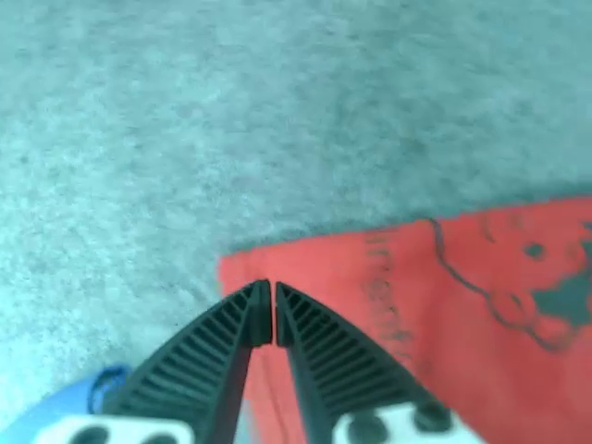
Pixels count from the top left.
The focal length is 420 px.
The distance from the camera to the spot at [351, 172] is 22.9cm.
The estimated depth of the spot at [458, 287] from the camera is 21.3cm.
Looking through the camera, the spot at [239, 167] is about 23.4cm away.
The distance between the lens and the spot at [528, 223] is 21.5cm.
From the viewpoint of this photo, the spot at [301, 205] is 23.1cm away.
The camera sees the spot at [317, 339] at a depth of 10.3cm.
